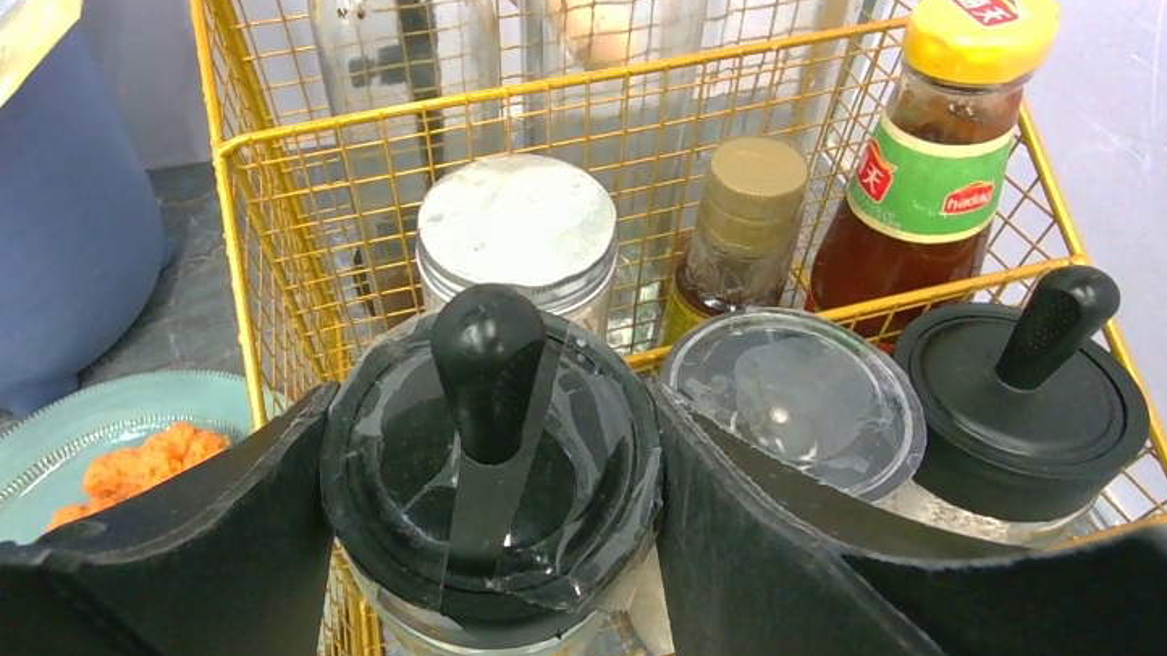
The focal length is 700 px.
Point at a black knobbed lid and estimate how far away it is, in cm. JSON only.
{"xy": [1035, 404], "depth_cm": 18.6}
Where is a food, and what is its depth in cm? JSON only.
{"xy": [125, 470], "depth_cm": 32.7}
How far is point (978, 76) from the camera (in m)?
0.17
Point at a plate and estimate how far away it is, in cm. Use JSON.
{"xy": [2, 493], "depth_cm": 34.3}
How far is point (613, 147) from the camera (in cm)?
22.9
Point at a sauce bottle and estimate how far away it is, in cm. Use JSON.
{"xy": [905, 236], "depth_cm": 21.1}
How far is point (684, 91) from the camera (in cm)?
22.1
